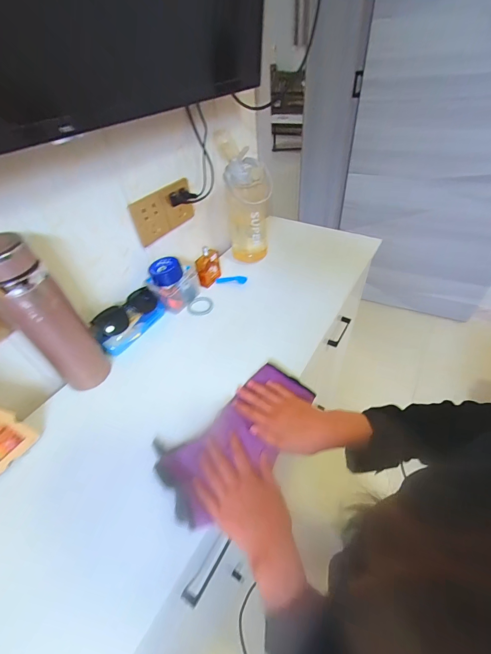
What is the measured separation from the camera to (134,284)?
2.113 feet

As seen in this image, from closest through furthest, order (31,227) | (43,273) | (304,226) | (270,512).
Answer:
(270,512)
(43,273)
(31,227)
(304,226)

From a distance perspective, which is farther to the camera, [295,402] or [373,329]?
[373,329]

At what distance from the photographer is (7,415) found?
1.452ft

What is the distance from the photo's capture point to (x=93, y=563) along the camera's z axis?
17.64 inches

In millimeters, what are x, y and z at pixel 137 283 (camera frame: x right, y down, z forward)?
(-242, -97, 650)

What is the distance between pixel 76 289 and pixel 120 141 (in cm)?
28.1

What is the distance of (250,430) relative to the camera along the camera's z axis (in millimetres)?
440

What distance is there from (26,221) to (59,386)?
0.30 metres

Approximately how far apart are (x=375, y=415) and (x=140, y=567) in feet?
1.46

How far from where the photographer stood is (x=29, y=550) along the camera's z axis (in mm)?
420

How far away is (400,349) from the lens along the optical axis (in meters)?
1.92

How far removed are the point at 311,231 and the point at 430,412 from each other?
2.139 ft

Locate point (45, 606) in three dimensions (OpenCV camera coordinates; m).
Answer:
(-0.273, 0.381, 0.394)

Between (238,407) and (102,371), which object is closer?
(238,407)

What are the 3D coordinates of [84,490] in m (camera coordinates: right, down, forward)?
(-0.276, 0.281, 0.496)

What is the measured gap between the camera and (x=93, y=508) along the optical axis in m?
0.49

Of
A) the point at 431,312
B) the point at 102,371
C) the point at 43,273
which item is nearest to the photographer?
the point at 43,273

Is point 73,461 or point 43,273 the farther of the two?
point 73,461

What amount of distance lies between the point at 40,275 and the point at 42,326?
0.07m

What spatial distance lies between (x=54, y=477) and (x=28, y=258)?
0.35m

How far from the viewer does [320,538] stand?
37.70 inches

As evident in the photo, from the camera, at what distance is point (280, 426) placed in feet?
1.38
